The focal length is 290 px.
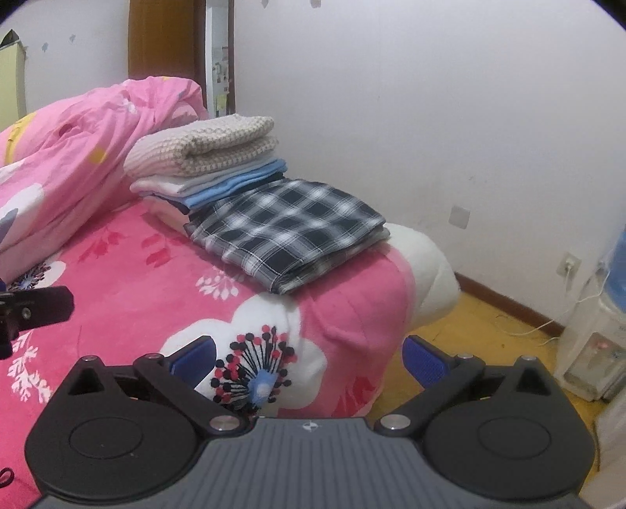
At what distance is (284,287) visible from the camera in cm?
34.7

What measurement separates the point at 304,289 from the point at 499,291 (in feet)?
3.56

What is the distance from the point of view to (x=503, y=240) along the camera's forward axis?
991 millimetres

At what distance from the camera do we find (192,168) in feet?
1.43

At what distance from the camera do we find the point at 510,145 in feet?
2.66

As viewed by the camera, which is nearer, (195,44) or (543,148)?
(543,148)

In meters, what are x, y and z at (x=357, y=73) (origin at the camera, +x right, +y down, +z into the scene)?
(0.205, -0.896, 1.101)

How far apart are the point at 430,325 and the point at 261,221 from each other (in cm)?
85.9

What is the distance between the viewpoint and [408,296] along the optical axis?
458 millimetres

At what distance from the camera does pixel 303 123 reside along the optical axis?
1.47 meters

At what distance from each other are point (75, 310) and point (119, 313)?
0.348 ft

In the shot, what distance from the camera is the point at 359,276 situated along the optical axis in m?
0.43

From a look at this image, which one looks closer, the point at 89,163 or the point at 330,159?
the point at 89,163

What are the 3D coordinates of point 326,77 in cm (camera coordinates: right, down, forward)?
(7.1, -95.4, 121.7)

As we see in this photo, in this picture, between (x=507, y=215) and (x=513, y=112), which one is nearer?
(x=513, y=112)

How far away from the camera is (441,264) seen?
51.6 centimetres

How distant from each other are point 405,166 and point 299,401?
112.0 centimetres

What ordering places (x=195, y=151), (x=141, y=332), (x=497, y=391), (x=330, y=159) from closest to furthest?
(x=497, y=391)
(x=141, y=332)
(x=195, y=151)
(x=330, y=159)

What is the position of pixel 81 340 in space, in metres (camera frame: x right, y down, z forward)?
(-0.325, 0.100, 0.306)

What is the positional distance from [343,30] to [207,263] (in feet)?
4.19

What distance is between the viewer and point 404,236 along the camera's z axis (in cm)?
50.8

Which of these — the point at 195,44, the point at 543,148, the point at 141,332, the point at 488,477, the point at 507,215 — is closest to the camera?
the point at 488,477

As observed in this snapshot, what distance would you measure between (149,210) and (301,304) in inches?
22.00
